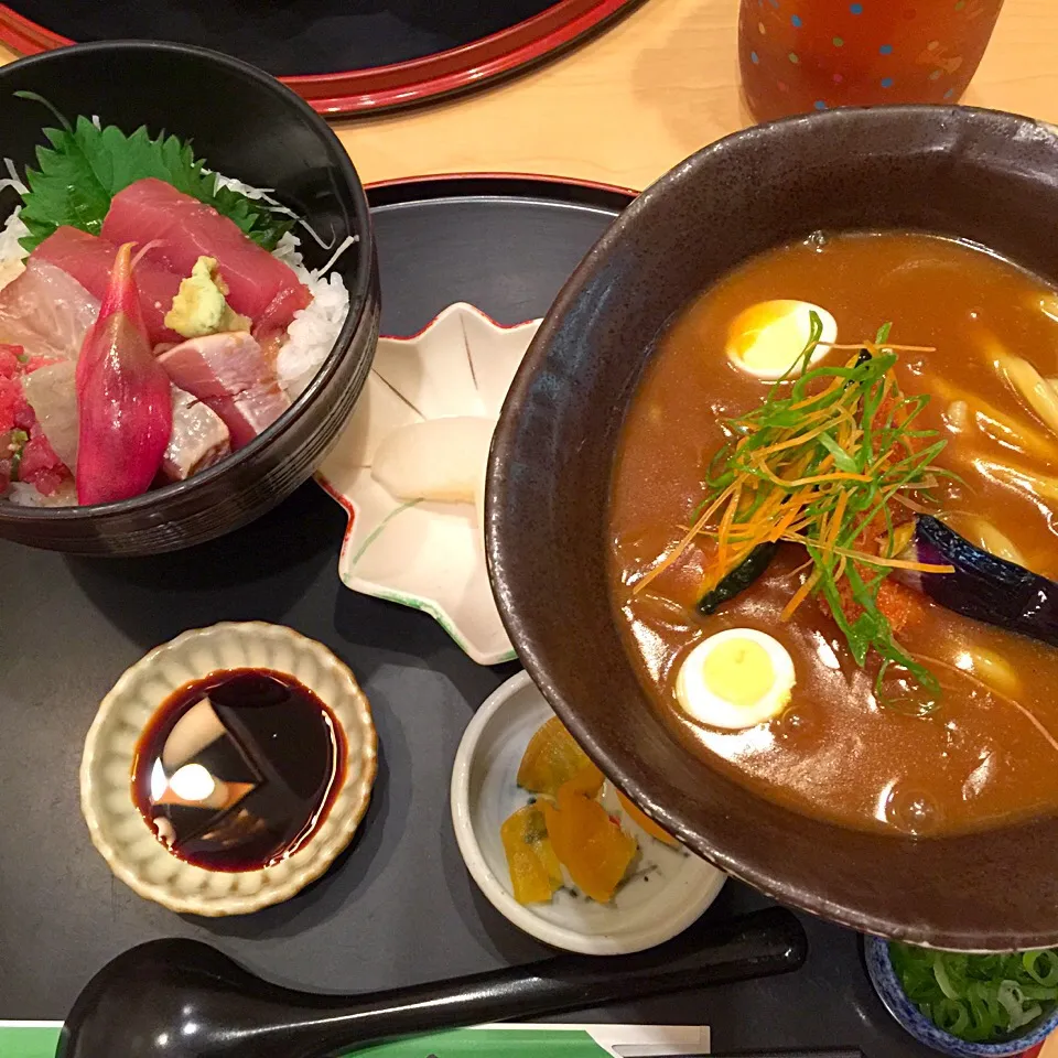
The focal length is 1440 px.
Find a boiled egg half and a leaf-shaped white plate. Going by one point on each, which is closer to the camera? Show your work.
Boiled egg half: pixel (735, 679), depth: about 34.2 cm
Leaf-shaped white plate: pixel (419, 528), depth: about 43.5 cm
Depths: 34.2 < 43.5
Answer: boiled egg half
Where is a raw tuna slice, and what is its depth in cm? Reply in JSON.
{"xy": [206, 239], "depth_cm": 42.9}
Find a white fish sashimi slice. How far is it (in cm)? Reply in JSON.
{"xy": [229, 381], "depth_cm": 41.7}
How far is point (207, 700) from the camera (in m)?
0.419
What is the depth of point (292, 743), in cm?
41.5
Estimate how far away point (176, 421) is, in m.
0.403
